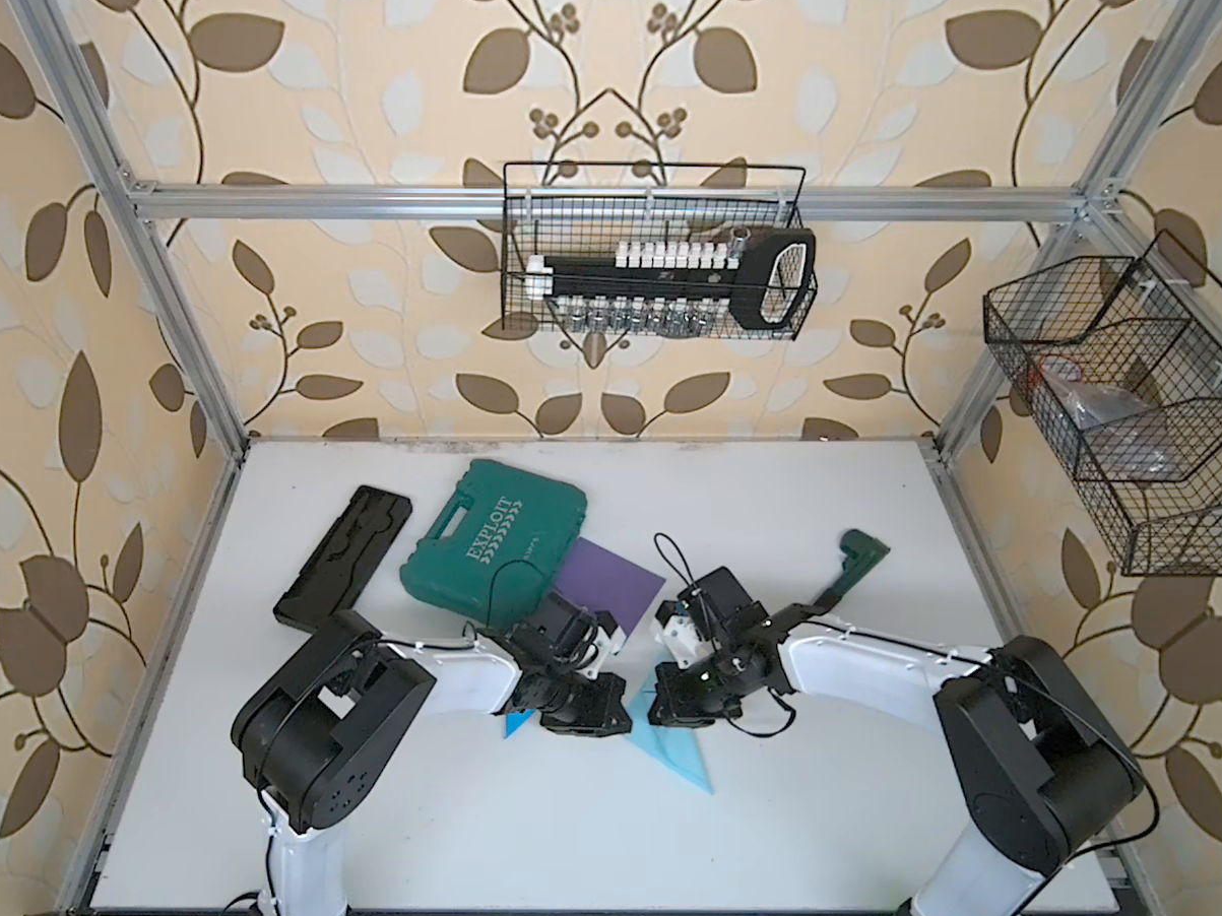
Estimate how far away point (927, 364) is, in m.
1.144
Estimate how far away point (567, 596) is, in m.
0.785
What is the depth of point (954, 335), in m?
1.102
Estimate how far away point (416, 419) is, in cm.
124.3
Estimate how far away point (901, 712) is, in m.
0.563
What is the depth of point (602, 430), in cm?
125.8
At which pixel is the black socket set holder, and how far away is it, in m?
(759, 277), 0.856 m
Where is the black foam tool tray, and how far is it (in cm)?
(330, 585), 103.6 cm
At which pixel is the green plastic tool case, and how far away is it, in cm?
(498, 548), 103.6 cm
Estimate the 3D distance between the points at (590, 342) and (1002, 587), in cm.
70.5
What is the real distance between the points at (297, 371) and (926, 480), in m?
1.006
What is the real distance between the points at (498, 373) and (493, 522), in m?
0.256
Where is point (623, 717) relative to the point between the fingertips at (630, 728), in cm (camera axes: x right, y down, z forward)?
-1.0, -1.8, -1.5
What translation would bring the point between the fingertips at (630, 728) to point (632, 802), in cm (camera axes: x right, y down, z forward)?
0.1, 8.6, -1.1
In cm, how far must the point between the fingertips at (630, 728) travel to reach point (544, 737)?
11.0
